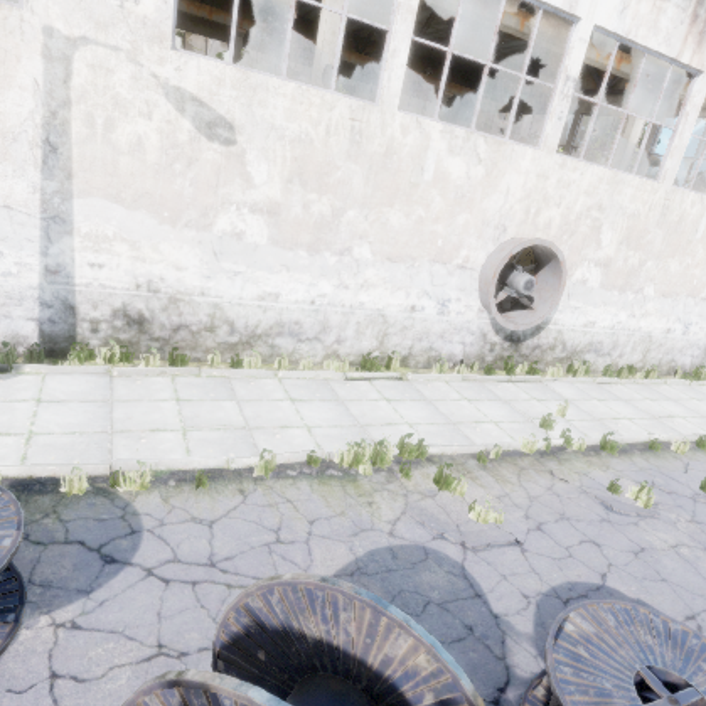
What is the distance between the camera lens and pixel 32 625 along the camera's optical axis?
4922mm

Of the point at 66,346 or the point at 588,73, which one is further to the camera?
the point at 588,73

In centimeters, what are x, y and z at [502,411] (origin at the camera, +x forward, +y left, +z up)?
(1147, -326, -129)

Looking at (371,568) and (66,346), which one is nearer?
(371,568)

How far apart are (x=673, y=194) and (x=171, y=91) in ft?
40.8

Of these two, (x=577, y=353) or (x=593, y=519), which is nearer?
(x=593, y=519)

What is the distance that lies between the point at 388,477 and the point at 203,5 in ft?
70.4

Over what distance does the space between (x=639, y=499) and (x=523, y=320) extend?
5.47 meters

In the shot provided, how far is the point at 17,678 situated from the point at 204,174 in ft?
25.6

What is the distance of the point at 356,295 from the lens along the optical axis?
1170 centimetres

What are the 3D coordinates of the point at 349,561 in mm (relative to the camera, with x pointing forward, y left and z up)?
(6354, 27, -2487)

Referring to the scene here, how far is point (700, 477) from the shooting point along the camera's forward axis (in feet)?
33.2

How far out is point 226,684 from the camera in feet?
8.27

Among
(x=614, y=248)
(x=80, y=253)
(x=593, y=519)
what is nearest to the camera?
(x=593, y=519)

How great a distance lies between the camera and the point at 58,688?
175 inches

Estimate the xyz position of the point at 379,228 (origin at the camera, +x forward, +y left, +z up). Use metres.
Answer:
(11.30, -0.59, 2.59)

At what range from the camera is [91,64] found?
859cm

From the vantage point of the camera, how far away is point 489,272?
12.3 metres

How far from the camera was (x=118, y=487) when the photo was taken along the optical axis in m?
6.84

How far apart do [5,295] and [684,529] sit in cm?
1178

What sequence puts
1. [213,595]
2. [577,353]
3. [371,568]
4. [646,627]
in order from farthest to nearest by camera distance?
[577,353] > [371,568] > [213,595] > [646,627]

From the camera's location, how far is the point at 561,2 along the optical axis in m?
10.8

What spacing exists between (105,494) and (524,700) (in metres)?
5.22
